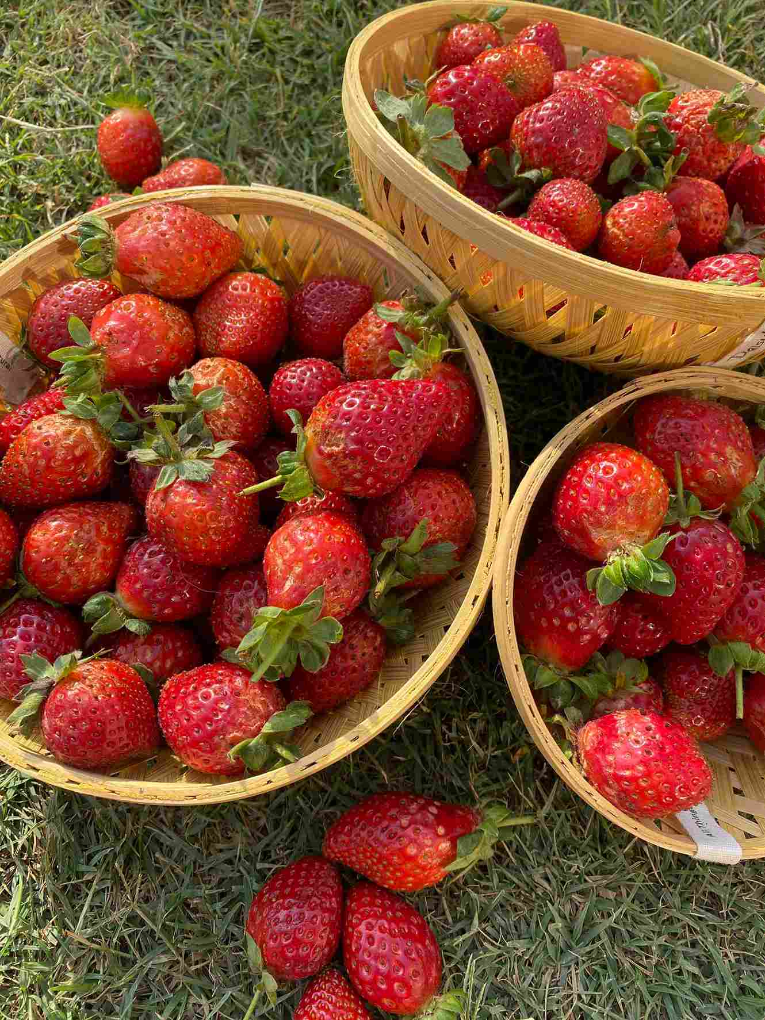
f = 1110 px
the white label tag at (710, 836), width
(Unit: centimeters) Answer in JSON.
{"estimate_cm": 1.1}

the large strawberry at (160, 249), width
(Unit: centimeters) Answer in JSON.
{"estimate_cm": 2.7}

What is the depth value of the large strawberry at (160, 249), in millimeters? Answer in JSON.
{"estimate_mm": 325}

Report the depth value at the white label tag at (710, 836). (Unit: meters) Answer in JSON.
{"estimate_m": 0.321}

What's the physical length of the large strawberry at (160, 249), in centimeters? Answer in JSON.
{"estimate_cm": 4.9}

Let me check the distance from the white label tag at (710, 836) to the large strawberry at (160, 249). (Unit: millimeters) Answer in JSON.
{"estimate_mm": 235}

